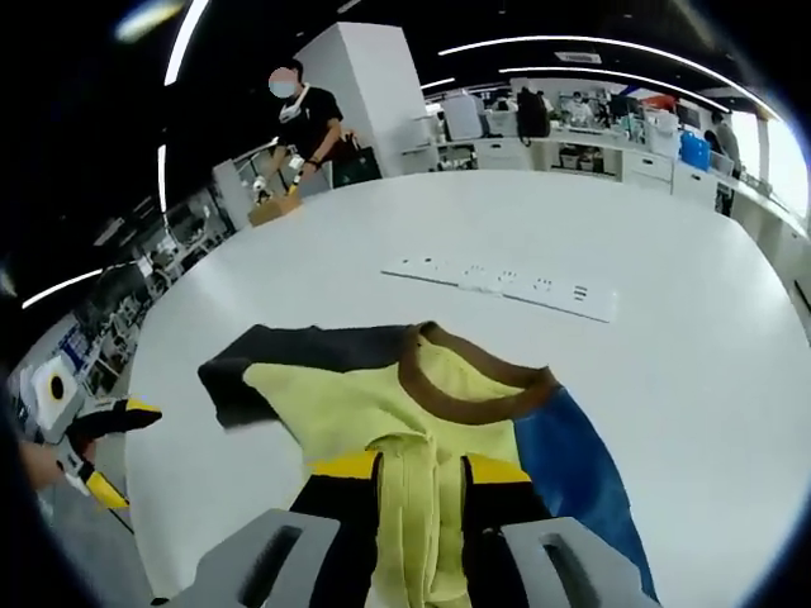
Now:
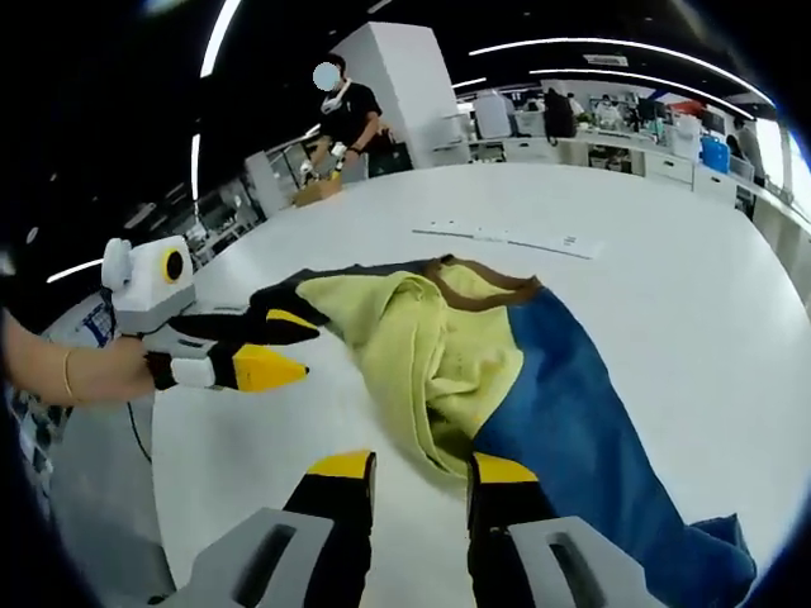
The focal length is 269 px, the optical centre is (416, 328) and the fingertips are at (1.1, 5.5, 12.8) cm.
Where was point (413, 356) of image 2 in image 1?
[403, 550]
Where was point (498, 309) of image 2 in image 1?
[502, 425]
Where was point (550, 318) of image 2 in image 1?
[568, 436]
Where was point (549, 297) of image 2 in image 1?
[567, 402]
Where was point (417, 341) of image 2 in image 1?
[406, 529]
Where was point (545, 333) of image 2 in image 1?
[562, 460]
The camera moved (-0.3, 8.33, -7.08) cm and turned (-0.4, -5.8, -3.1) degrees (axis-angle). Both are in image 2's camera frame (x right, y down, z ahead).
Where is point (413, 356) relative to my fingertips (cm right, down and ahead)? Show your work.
Same point in image 1: (403, 550)
Lens distortion: too large to triangulate
Depth by eye: about 15.2 cm
Right of the camera = (x - centre x) * depth / focal length = (413 - 416) * 15.2 / 269 = -0.2 cm
Down from the camera = (y - centre y) * depth / focal length = (356 - 328) * 15.2 / 269 = 1.6 cm
Offset = (right, down, depth) - fingertips = (-0.2, 1.6, 15.2) - (1.1, 5.5, 12.8) = (-1.3, -3.9, 2.4) cm
Between the fingers? no
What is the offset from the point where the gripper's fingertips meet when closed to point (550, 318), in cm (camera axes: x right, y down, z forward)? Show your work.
Same point in image 1: (568, 436)
Lens distortion: too large to triangulate
Depth by eye: about 20.0 cm
Right of the camera: about 10.9 cm
Down from the camera: about -0.8 cm
Offset = (right, down, depth) - fingertips = (10.9, -0.8, 20.0) - (1.1, 5.5, 12.8) = (9.8, -6.3, 7.2) cm
Between the fingers? no
